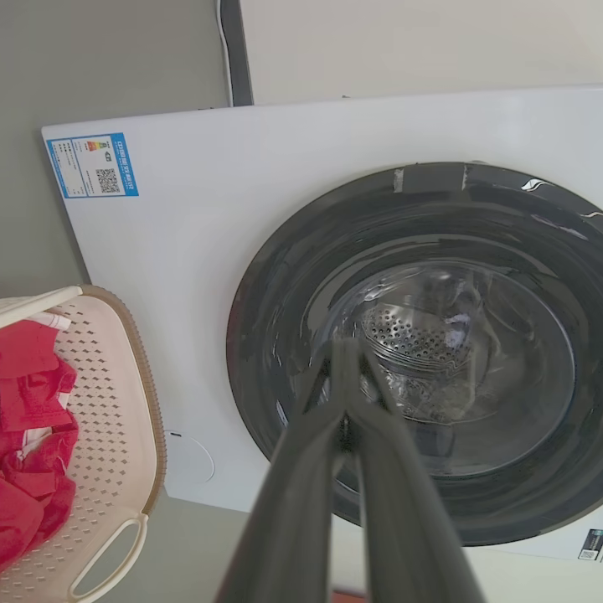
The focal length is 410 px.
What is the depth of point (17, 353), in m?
0.39
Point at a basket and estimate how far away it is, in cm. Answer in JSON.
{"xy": [121, 499], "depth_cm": 47.0}
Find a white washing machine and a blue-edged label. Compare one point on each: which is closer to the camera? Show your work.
White washing machine: pixel (569, 244), depth ≈ 38.6 cm
Blue-edged label: pixel (92, 160), depth ≈ 43.4 cm
Compare the depths: 38.6 < 43.4
Closer: white washing machine
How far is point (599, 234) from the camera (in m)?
0.38
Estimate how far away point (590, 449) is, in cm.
44.7
